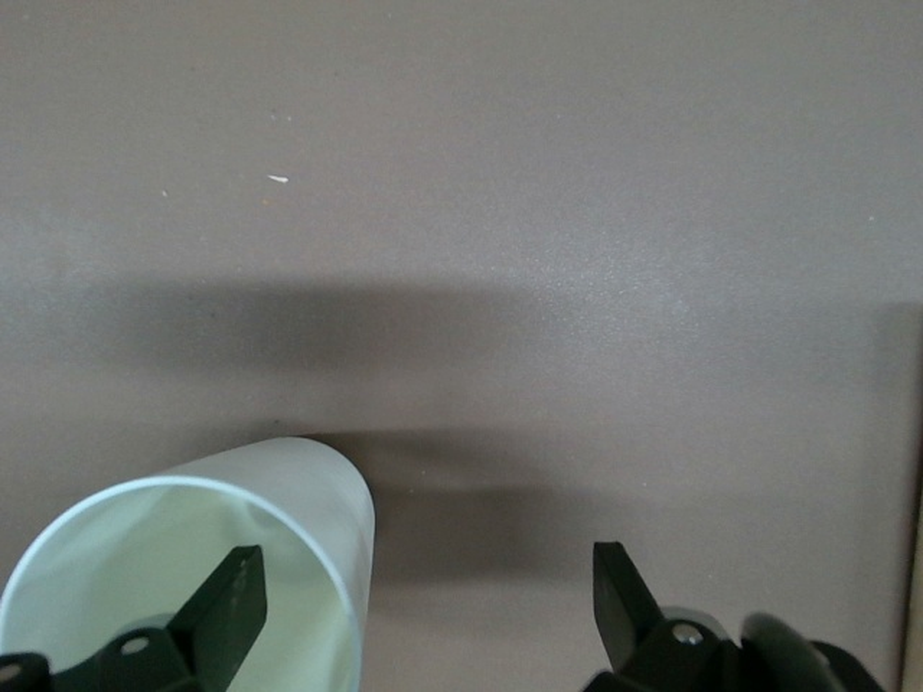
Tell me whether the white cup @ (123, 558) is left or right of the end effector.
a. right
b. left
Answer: b
